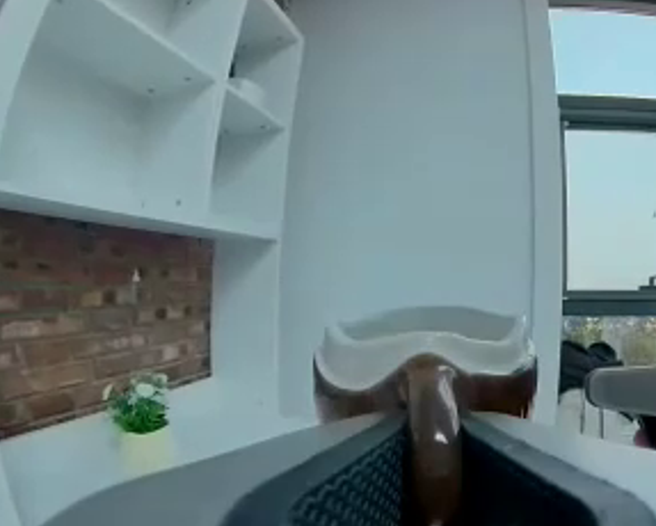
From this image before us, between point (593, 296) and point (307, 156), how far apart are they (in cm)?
128.0

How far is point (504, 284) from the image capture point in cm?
101.0

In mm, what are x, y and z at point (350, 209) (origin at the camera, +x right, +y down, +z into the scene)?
(78, -193, 1244)

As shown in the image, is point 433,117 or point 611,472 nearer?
point 611,472

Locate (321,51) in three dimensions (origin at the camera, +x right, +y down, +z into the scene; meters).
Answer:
(-0.070, -0.891, 1.354)

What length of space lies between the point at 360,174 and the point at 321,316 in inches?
21.01

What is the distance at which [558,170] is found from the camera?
0.94m

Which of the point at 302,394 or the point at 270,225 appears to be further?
the point at 302,394

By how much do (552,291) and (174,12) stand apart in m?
1.41

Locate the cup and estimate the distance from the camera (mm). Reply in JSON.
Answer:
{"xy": [424, 353], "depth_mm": 112}

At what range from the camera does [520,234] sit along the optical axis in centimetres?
99.2

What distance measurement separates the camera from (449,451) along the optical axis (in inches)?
3.58

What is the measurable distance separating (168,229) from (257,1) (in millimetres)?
647

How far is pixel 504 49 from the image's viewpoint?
102.8cm

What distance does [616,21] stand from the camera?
1049mm

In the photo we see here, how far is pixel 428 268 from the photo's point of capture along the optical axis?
43.96 inches

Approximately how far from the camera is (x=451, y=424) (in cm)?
9.3

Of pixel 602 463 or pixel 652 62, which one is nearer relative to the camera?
pixel 602 463
